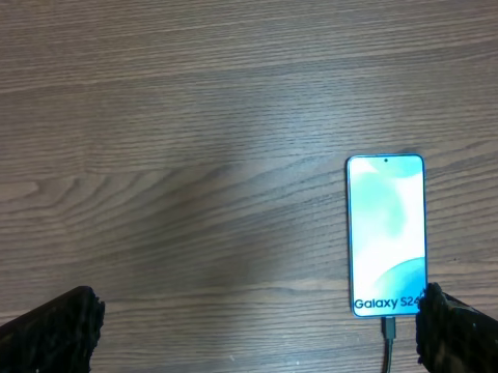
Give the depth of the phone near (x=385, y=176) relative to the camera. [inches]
13 in
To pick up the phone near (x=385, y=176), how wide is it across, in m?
0.07 m
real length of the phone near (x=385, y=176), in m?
0.16 m
